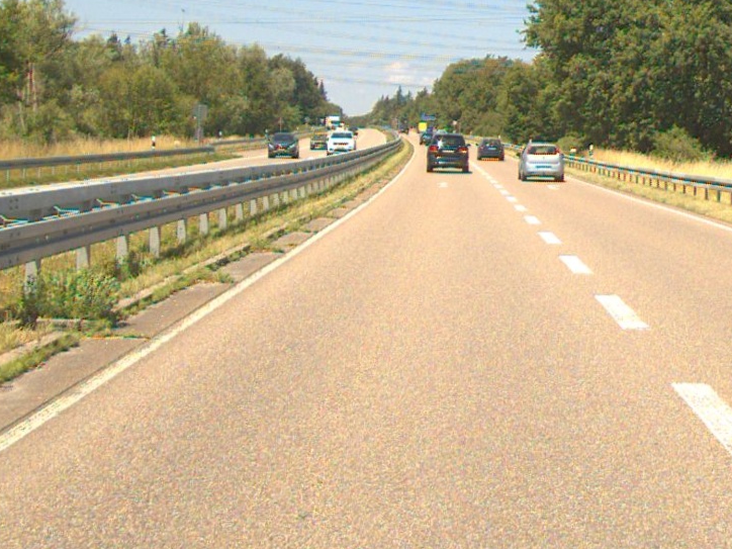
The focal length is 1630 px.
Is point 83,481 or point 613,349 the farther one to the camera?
point 613,349

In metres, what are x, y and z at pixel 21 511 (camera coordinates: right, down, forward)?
(-1.40, 0.92, 7.03)

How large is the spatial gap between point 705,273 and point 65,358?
9772 mm

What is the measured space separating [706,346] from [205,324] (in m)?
4.24

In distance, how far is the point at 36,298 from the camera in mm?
13673

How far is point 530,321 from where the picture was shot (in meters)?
14.1

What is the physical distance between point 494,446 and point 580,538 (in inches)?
77.0

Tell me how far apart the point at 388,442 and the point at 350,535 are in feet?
6.47

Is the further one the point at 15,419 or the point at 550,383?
the point at 550,383

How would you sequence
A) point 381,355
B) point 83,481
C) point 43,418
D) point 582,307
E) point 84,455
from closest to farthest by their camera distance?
point 83,481
point 84,455
point 43,418
point 381,355
point 582,307

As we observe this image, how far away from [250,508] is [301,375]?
155 inches

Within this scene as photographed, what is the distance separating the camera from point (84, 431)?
887 centimetres

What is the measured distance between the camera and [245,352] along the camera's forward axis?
12.1 meters

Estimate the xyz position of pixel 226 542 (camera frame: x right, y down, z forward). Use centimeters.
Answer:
(-52, 97, 646)

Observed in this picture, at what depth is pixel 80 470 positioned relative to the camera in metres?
7.85

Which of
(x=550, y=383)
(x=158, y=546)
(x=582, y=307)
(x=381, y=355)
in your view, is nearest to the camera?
(x=158, y=546)

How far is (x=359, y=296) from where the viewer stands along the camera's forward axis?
16.1m

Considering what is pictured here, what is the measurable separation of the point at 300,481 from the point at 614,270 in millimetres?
12808

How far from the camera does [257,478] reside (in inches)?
301

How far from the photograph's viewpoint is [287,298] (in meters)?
16.0

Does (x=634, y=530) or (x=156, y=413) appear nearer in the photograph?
(x=634, y=530)

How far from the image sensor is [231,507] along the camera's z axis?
705cm

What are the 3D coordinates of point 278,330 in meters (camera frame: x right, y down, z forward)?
(-0.70, 0.42, 13.53)
